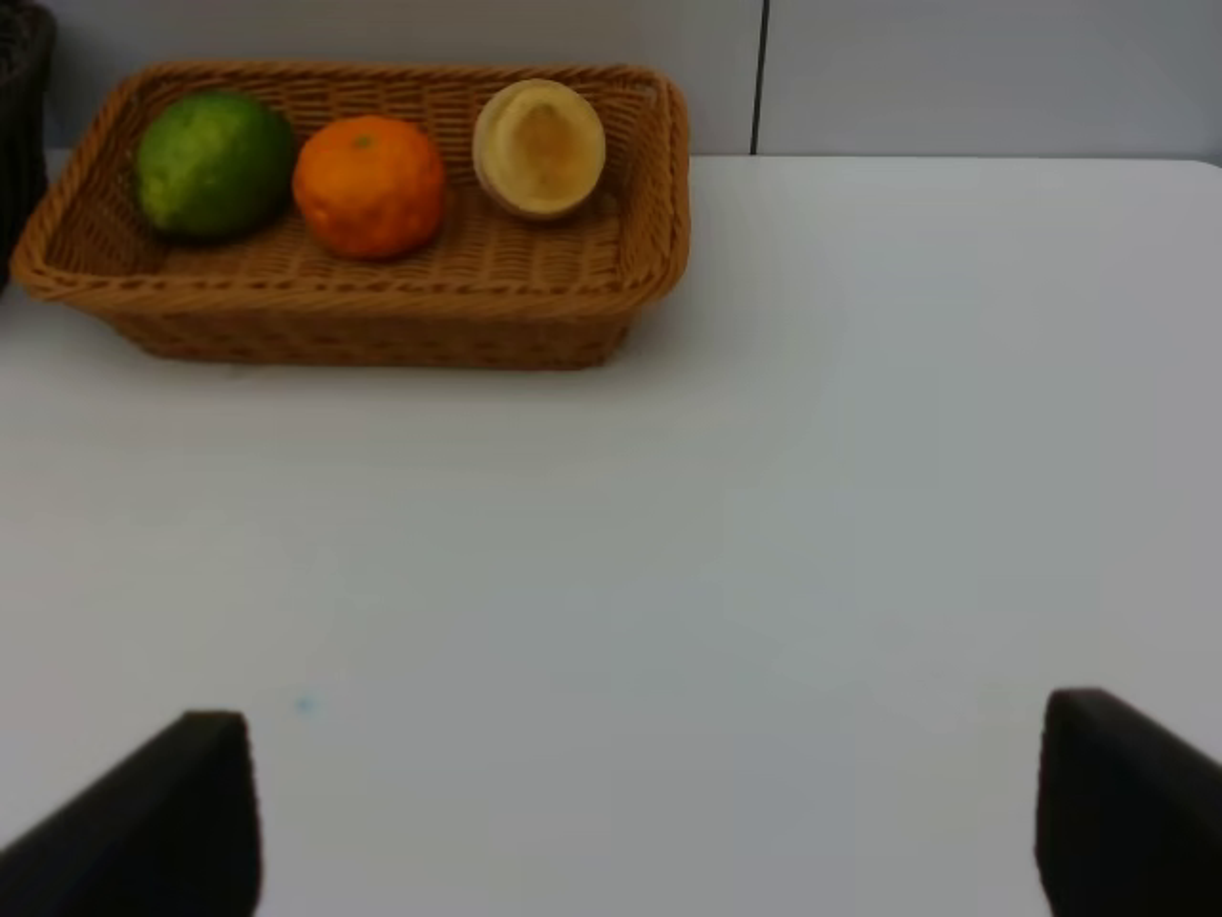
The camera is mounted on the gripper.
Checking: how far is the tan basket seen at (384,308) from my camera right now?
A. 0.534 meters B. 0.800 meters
A
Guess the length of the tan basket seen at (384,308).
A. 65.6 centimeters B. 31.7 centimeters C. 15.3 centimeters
B
